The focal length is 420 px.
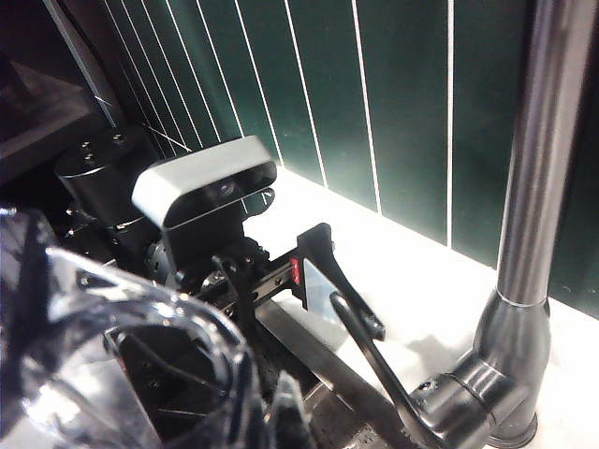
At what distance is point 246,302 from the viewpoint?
10.43 inches

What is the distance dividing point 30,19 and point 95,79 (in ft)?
0.536

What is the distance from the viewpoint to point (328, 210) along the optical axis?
48.4 cm

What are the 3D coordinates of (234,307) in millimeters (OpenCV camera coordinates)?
(-44, 52, 263)

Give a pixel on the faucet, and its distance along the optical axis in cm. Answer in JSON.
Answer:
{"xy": [524, 243], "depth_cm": 19.0}

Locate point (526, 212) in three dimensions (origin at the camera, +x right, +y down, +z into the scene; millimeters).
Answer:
(93, -4, 180)

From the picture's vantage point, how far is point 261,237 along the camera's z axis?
52.1 cm

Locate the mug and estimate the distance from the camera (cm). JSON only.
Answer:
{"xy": [141, 375], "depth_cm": 16.1}

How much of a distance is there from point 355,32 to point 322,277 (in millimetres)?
184

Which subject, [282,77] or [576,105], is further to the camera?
[282,77]

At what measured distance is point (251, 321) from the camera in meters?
0.271

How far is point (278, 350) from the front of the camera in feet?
1.325

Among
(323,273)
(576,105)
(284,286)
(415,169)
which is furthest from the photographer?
(415,169)

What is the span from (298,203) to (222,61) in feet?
0.621

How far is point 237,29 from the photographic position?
43.9 centimetres

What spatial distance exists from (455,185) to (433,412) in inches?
6.44

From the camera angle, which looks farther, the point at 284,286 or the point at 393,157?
the point at 393,157

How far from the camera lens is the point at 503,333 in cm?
22.8

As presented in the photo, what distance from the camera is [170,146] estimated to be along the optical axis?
0.856 m
